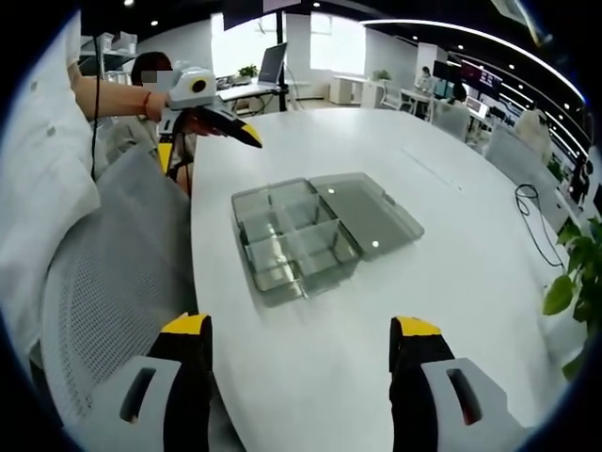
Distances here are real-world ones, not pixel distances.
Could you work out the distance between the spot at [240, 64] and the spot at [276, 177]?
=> ~459.9 cm
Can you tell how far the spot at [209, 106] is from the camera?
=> That's 25.4 cm.
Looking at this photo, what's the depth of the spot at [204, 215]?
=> 31.1 cm.
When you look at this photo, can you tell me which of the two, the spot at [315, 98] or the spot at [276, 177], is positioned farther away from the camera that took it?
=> My answer is the spot at [315, 98].
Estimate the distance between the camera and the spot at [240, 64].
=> Depth: 306.0 cm.
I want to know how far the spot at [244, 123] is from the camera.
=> I'd estimate 28.3 cm.
